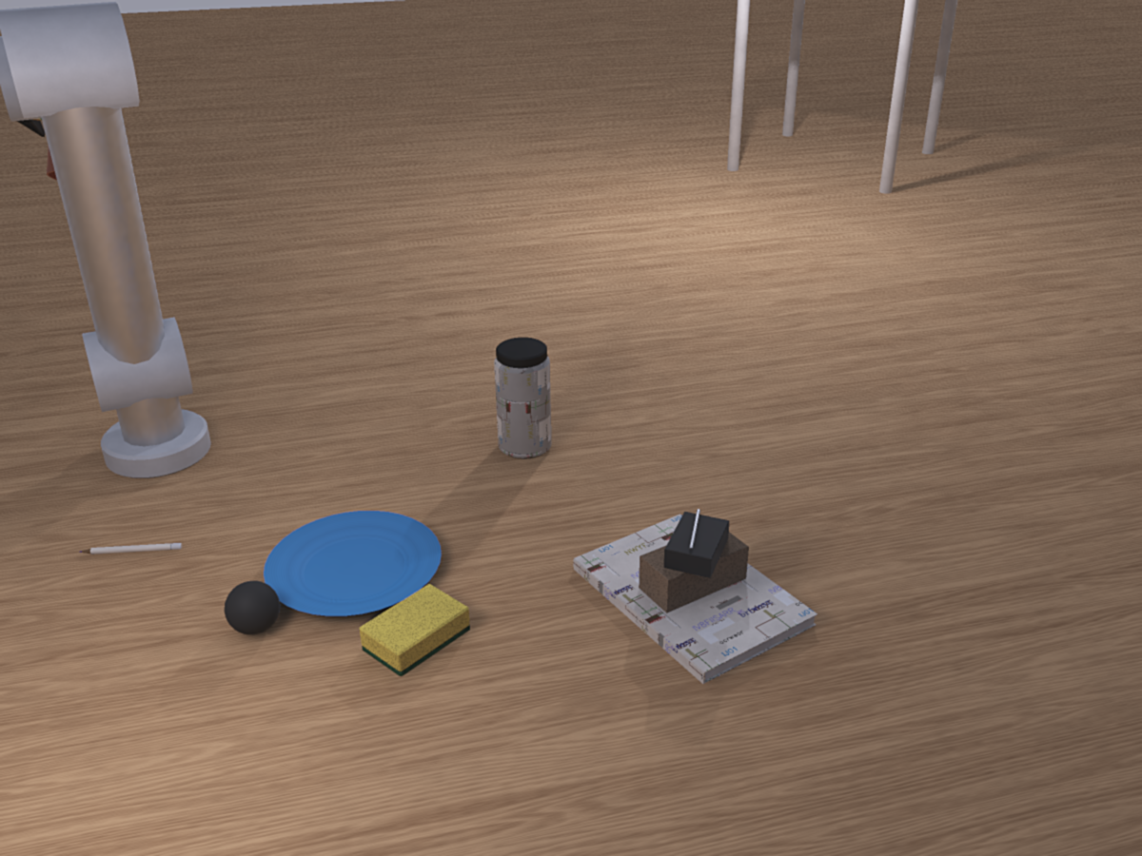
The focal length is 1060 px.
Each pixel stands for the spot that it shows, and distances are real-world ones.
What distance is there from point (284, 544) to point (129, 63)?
21.51 inches

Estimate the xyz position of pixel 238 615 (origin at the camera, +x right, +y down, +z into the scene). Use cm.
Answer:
(-34.3, 19.4, 109.7)

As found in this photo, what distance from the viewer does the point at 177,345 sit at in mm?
1364

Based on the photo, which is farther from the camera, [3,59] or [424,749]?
[3,59]

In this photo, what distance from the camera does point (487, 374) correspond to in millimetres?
1660

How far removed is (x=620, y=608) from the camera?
3.790 ft

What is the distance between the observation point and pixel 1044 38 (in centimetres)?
414.9

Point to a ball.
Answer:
(251, 608)

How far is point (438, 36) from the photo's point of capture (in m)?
4.324

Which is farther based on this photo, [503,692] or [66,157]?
[66,157]

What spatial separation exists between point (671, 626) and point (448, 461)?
450mm

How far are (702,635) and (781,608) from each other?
0.325ft

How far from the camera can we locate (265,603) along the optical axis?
1.105m

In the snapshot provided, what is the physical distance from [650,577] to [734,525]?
7.86 inches

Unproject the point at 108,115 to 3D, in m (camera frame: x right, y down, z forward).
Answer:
(-0.492, -0.332, 1.129)

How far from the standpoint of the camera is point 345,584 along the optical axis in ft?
3.925

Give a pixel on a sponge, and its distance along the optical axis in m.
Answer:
(415,630), 1.086 m

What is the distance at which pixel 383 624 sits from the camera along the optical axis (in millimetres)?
1094

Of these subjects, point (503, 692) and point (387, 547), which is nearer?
point (503, 692)
